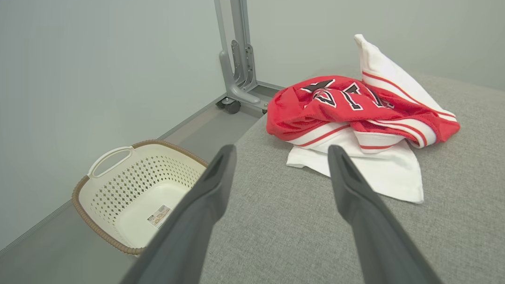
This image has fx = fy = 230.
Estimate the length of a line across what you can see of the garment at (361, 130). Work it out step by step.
True span ≈ 19.3 cm
Endpoints: (303, 81), (420, 180)
Span in the image = sqrt((420 - 303)^2 + (180 - 81)^2) = 153 px
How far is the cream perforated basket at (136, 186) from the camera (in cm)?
60.8
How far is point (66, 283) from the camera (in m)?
0.501
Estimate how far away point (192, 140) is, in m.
0.885
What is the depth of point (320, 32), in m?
0.766
